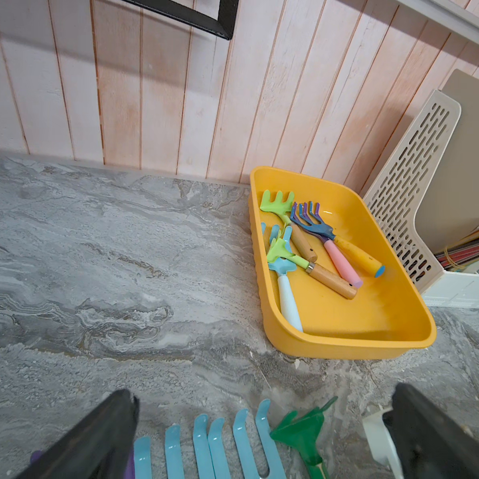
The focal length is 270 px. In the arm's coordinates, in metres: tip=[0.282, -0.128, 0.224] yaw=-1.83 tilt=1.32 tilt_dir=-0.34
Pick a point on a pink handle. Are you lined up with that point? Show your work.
Pink handle: pixel (345, 268)
Where the gripper would land if it went straight down: below the image
Gap right in the image ≈ 0.203 m
Gap up in the image ≈ 0.280 m
Image right, in the arm's axes = (cos(yaw), sin(yaw)) = (cos(-1.83), sin(-1.83)) = (-0.256, -0.967)
Image up, in the arm's axes = (-sin(yaw), cos(yaw)) = (0.967, -0.256)
Move = gap right * image right + gap up * image up = 0.203 * (-0.256, -0.967) + 0.280 * (0.967, -0.256) = (0.219, -0.268) m
Goal = tip + move = (0.282, -0.128) + (0.219, -0.268) = (0.501, -0.396) m
Distance to move = sqrt(0.219^2 + (-0.268)^2) = 0.346 m
Lined up (within 0.02 m)? 0.346 >= 0.02, so no
